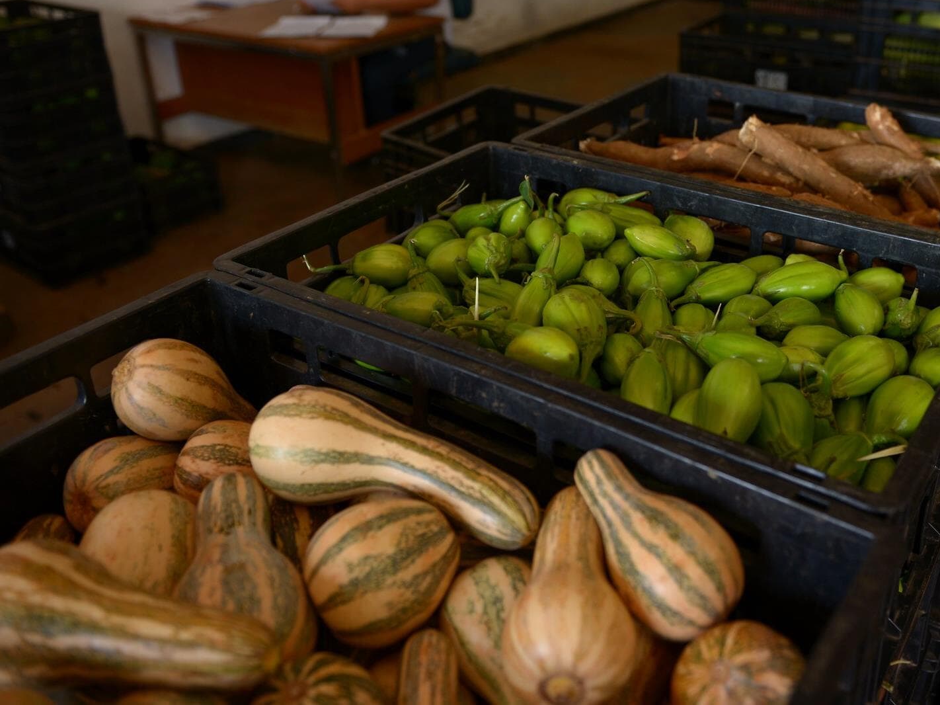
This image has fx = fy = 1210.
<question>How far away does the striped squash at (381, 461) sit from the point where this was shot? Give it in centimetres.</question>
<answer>95.9 centimeters</answer>
